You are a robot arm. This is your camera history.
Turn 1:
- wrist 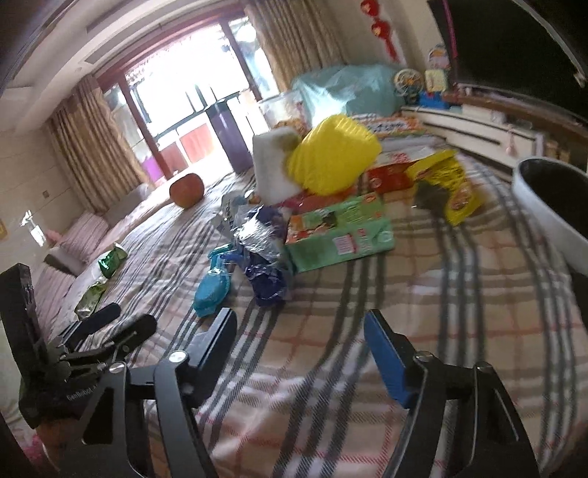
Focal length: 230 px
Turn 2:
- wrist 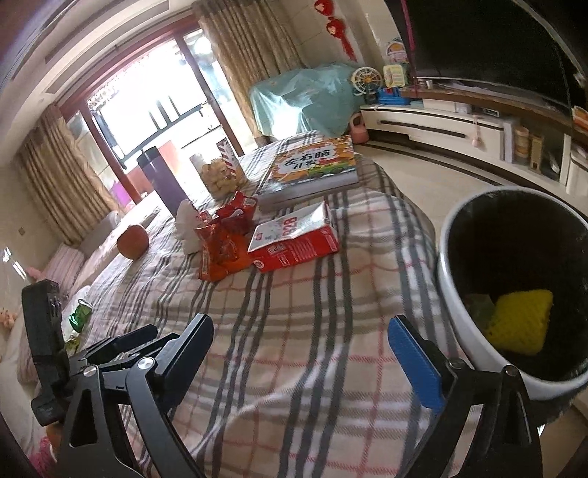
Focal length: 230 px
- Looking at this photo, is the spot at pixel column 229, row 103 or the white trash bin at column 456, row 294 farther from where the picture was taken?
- the spot at pixel column 229, row 103
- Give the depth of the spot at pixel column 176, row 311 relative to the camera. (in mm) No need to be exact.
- 253 mm
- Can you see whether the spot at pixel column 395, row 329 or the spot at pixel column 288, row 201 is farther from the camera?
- the spot at pixel column 288, row 201
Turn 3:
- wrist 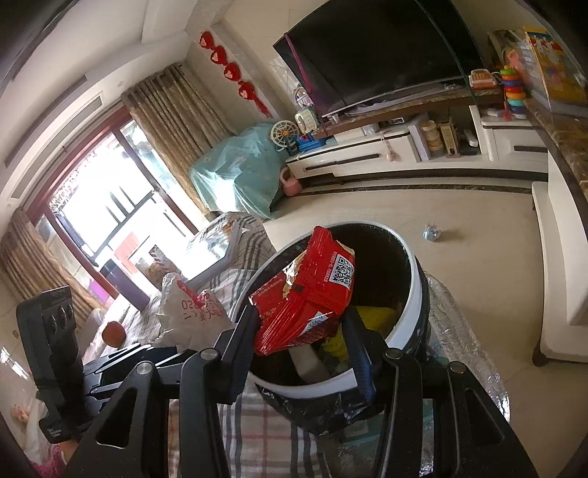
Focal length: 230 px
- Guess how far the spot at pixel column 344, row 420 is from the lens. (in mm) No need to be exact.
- 139 mm
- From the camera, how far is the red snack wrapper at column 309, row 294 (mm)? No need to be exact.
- 115 mm
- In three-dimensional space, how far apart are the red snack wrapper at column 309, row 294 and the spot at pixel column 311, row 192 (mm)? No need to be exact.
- 1815 mm
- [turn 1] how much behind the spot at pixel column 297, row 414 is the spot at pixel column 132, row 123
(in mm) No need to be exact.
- 1750 mm
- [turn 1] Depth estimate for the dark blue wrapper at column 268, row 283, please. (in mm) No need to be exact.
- 172 mm
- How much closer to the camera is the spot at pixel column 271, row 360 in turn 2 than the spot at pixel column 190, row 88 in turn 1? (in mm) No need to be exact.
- 2422 mm
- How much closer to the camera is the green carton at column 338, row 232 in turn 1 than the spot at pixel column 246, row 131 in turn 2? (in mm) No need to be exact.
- 2050 mm
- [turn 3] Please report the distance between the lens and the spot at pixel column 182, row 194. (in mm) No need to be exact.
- 2363 mm
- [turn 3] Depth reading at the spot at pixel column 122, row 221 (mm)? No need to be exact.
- 2915 mm
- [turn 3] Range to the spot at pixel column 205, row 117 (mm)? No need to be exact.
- 2259 mm
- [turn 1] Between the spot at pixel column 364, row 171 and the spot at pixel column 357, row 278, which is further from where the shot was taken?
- the spot at pixel column 364, row 171
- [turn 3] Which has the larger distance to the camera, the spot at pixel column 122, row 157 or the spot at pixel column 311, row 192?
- the spot at pixel column 122, row 157
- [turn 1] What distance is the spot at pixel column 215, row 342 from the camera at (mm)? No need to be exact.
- 82 mm
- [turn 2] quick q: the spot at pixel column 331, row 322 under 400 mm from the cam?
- yes
